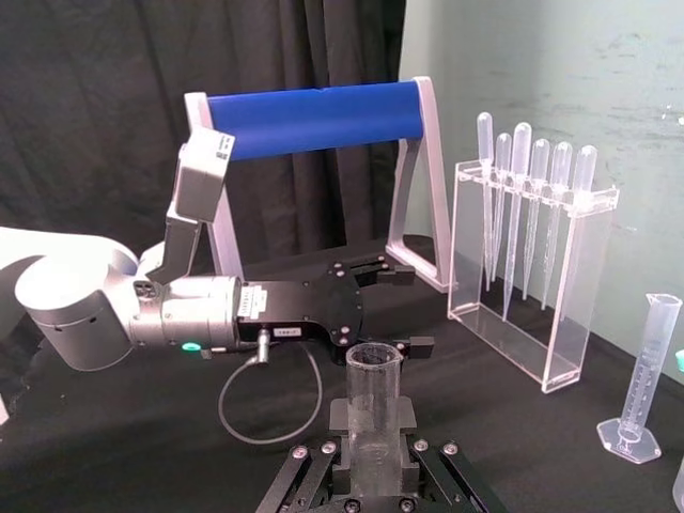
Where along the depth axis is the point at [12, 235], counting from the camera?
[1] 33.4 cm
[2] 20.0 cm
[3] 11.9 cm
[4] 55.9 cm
1
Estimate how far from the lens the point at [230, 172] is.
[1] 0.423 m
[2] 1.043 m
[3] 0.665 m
2
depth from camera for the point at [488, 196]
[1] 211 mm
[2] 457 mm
2
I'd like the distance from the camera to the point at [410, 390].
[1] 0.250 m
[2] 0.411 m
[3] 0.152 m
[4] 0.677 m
2
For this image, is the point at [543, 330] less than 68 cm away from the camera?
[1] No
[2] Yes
2
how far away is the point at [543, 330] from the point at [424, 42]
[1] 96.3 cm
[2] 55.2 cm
1
